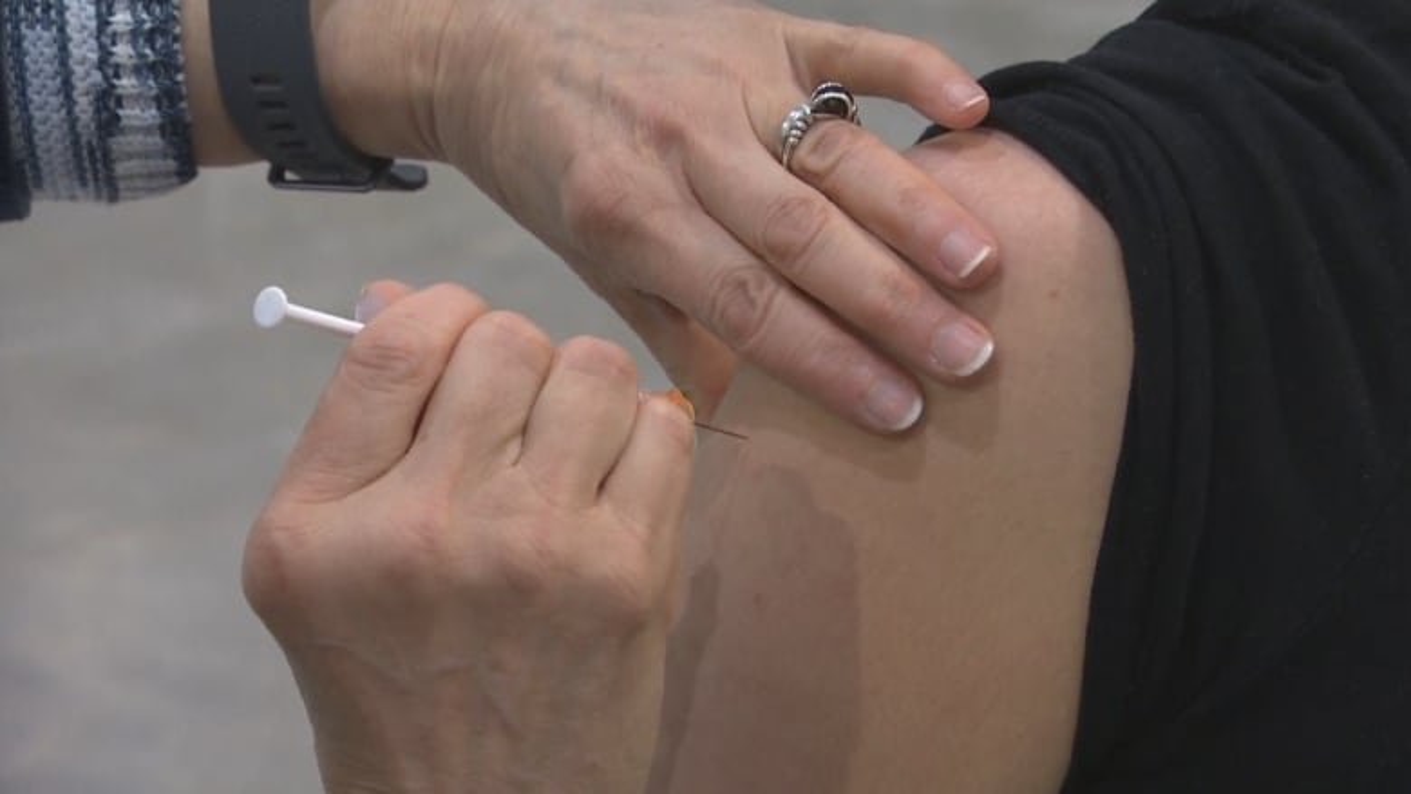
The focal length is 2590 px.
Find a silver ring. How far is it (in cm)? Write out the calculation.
Position in the image: (813, 113)
Edge pixels: (778, 143), (849, 91)
Span in the image = √((849 - 778)² + (143 - 91)²) = 88 px
True span ≈ 2.0 cm
Depth = focal length × true span / span in the image = 2590 × 2.0 / 88 = 58.9 cm
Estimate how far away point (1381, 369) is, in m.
0.543
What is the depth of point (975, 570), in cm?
54.2
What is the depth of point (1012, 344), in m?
0.539
